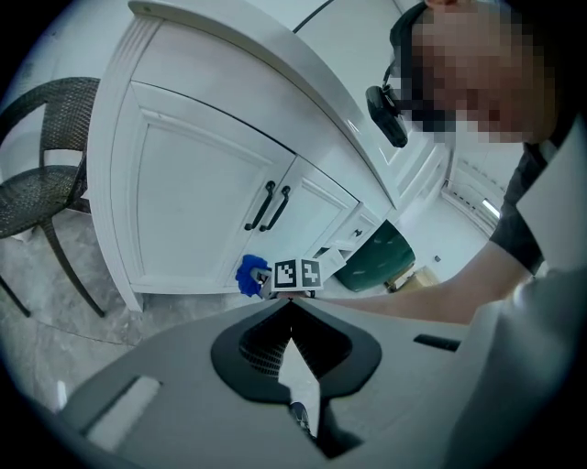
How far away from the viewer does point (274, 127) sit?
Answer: 195mm
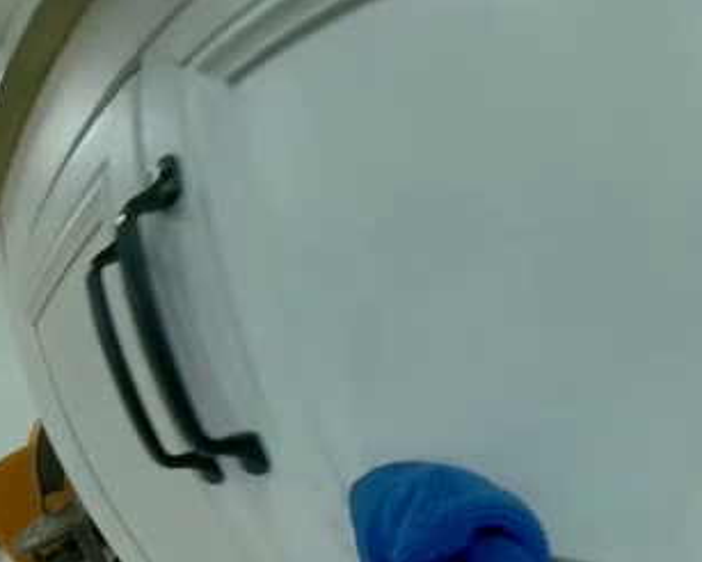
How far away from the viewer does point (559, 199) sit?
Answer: 75mm
